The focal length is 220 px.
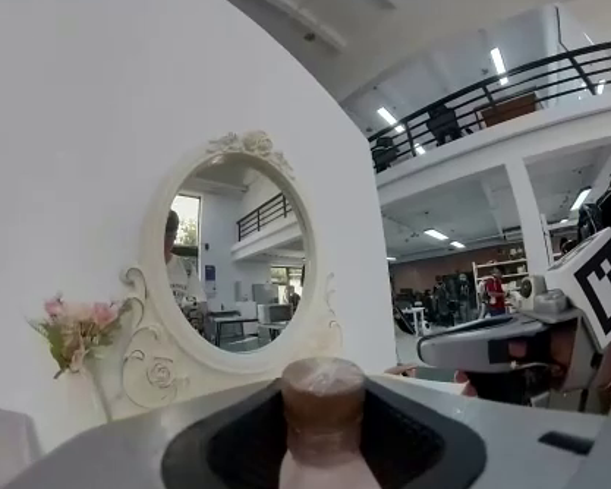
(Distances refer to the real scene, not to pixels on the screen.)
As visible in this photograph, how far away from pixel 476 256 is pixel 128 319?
7.471m

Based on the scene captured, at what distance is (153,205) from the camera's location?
1.510ft

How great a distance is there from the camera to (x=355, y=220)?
1017mm

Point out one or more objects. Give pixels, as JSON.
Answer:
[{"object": "small bottle", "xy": [324, 483]}, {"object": "round mirror", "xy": [236, 258]}, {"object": "white wall", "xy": [37, 145]}]

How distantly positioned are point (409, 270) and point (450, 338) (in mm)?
6371

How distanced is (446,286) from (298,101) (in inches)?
247.00

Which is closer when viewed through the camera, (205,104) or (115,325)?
(115,325)

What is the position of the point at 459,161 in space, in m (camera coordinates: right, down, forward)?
(1.975, -1.128, 2.474)

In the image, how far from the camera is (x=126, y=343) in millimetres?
361

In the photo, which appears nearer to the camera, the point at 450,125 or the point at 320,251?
the point at 320,251

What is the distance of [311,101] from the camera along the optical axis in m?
1.018

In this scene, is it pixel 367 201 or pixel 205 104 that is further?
pixel 367 201

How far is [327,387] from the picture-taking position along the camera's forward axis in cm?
7.1

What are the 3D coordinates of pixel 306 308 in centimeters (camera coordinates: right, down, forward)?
(0.4, 20.6, 69.4)

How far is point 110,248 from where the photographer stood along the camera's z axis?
38.9 centimetres

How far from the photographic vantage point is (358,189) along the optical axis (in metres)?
1.113

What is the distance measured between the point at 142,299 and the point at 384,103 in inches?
215.16

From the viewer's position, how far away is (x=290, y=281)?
72.9 centimetres
